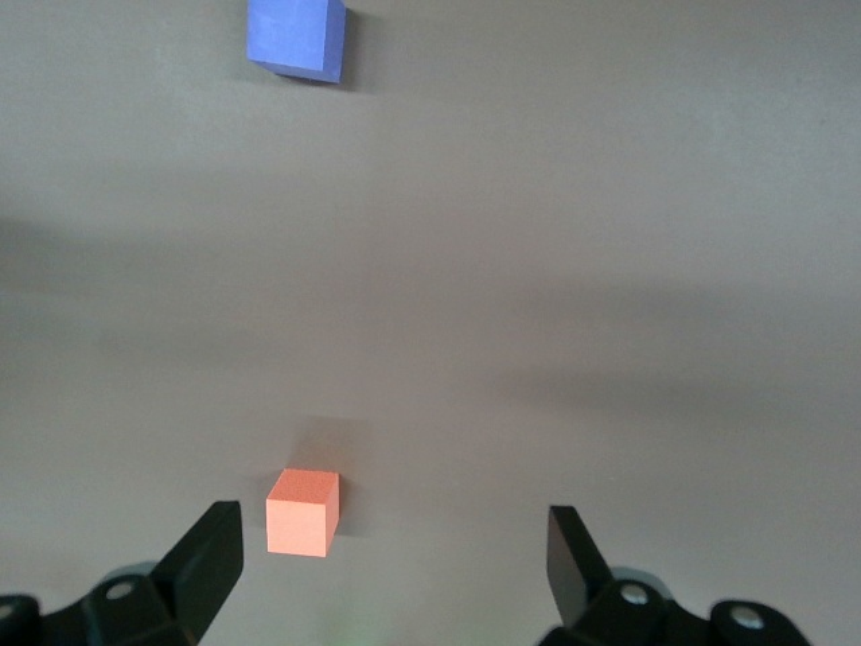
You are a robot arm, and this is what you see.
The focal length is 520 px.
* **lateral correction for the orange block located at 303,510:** left
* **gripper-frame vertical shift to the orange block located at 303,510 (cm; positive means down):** 16.4
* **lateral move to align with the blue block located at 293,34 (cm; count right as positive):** -9.3
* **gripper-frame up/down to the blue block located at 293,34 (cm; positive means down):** -25.2
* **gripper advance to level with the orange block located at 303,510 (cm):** 33.4
